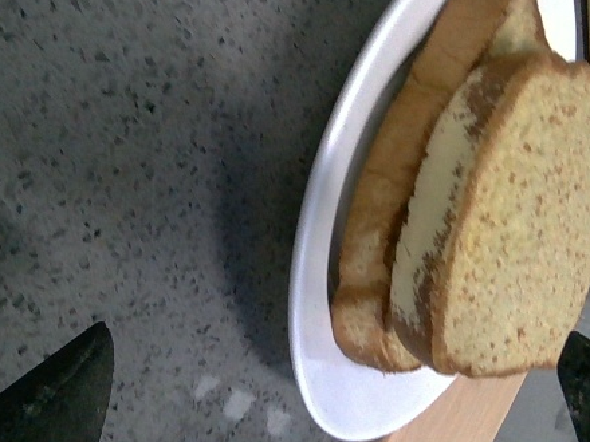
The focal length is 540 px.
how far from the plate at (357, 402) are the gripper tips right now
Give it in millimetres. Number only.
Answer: 104
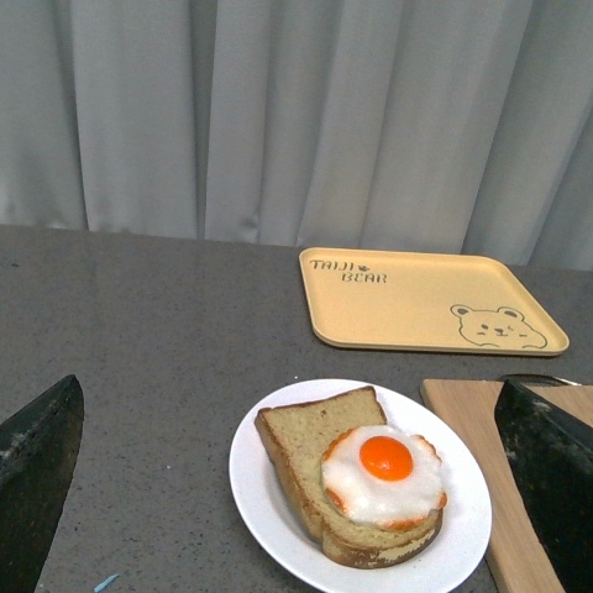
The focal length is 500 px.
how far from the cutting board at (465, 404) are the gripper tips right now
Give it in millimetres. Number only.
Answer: 439
